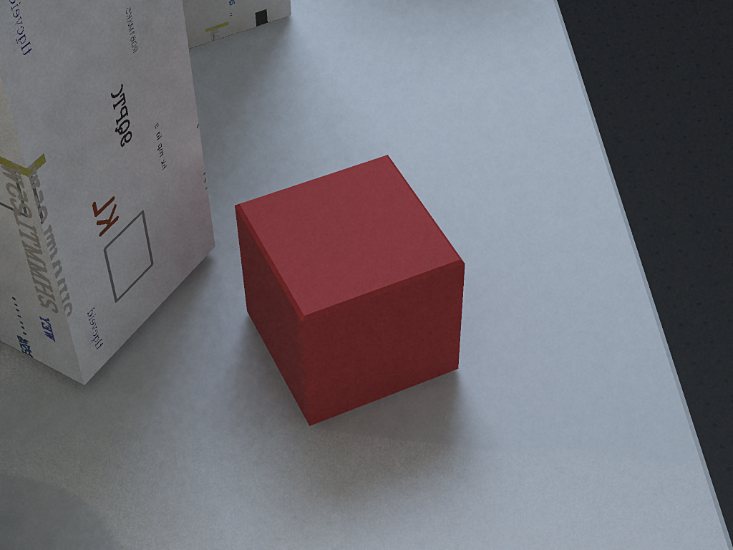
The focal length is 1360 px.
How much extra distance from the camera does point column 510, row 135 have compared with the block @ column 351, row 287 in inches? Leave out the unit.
4
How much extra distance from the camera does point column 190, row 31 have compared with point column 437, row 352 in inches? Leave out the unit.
4
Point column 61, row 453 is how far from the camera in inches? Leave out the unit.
15
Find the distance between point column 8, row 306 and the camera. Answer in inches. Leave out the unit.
15
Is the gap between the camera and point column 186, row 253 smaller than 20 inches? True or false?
True.
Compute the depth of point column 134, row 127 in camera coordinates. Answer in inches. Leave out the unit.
14
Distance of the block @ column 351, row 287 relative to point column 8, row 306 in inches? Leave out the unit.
4
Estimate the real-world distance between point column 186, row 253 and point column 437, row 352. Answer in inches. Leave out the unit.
3
